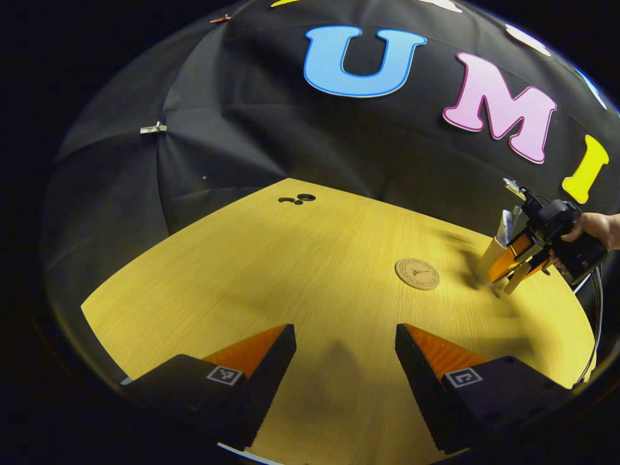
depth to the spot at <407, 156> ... 48.4cm
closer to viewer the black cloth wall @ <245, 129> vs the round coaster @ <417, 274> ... the round coaster
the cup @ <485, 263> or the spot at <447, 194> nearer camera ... the cup @ <485, 263>
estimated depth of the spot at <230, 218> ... 41.0cm
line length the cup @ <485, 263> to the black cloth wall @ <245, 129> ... 74.4cm
